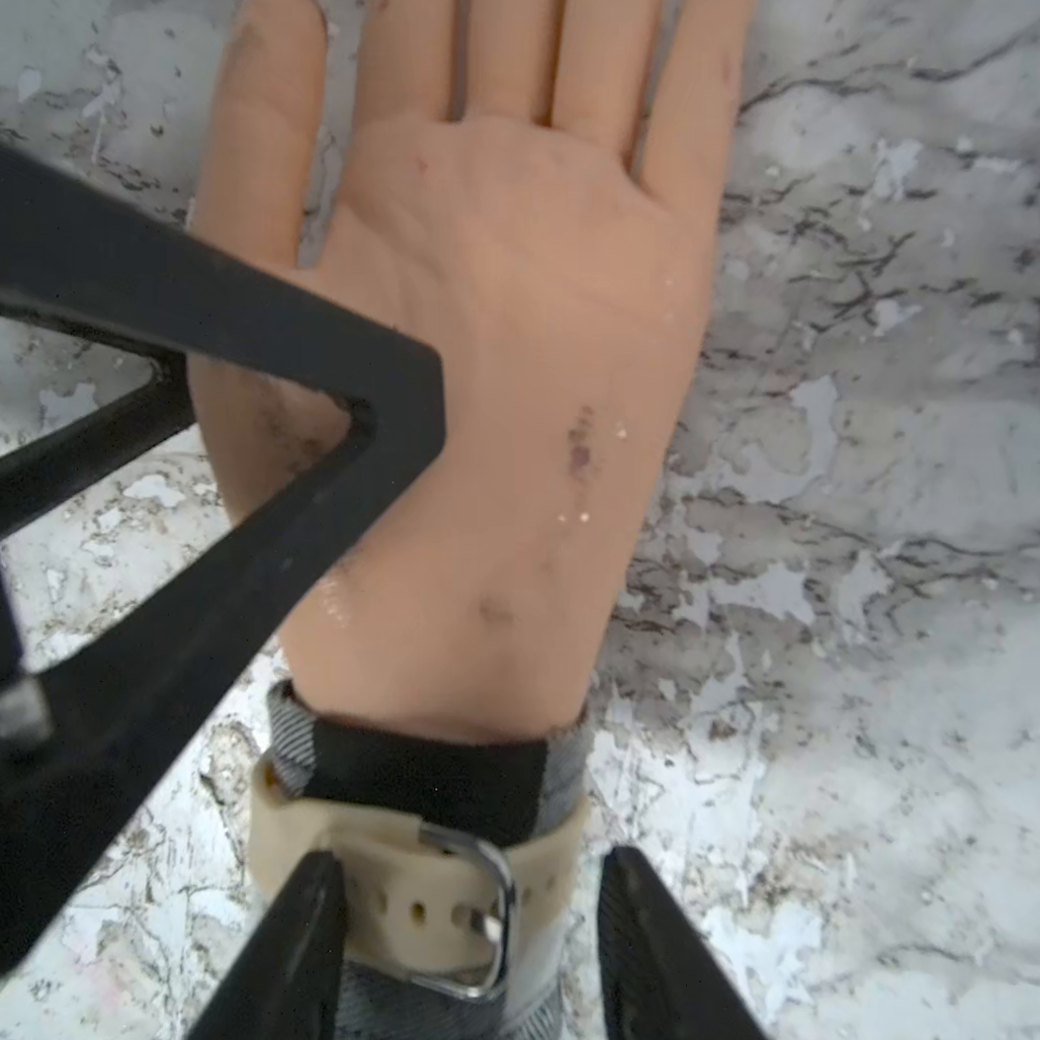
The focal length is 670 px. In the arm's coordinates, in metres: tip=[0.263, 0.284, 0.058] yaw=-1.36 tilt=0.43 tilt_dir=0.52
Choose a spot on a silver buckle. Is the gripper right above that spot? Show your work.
Silver buckle: at (487, 924)
Spot straight below the gripper: (459, 894)
Gap right in the image ≈ 0.005 m
Gap up in the image ≈ -0.001 m
Image right, in the arm's axes = (cos(yaw), sin(yaw)) = (cos(-1.36), sin(-1.36)) = (0.209, -0.978)
Image up, in the arm's axes = (-sin(yaw), cos(yaw)) = (0.978, 0.209)
Move = gap right × image right + gap up × image up = 0.005 × (0.209, -0.978) + (-0.001) × (0.978, 0.209) = (0.000, -0.005) m
New position = tip + move = (0.263, 0.284) + (0.000, -0.005) = (0.263, 0.279) m
Distance to move = √(0.000² + (-0.005)²) = 0.005 m
Lined up (within 0.02 m)? 0.005 < 0.02, so yes
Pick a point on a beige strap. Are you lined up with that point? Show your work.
Beige strap: at (415, 892)
Spot straight below the gripper: (459, 894)
Gap right in the image ≈ -0.006 m
Gap up in the image ≈ 0.002 m
Image right, in the arm's axes = (cos(yaw), sin(yaw)) = (cos(-1.36), sin(-1.36)) = (0.209, -0.978)
Image up, in the arm's axes = (-sin(yaw), cos(yaw)) = (0.978, 0.209)
Move = gap right × image right + gap up × image up = -0.006 × (0.209, -0.978) + 0.002 × (0.978, 0.209) = (0.001, 0.006) m
New position = tip + move = (0.263, 0.284) + (0.001, 0.006) = (0.264, 0.290) m
Distance to move = √(0.001² + 0.006²) = 0.006 m
Lined up (within 0.02 m)? 0.006 < 0.02, so yes
